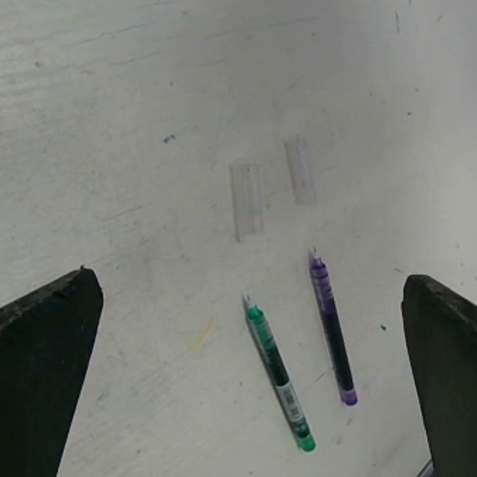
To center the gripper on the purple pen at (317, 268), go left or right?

right

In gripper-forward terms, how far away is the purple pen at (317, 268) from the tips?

12.4cm

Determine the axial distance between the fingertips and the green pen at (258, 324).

7.8cm

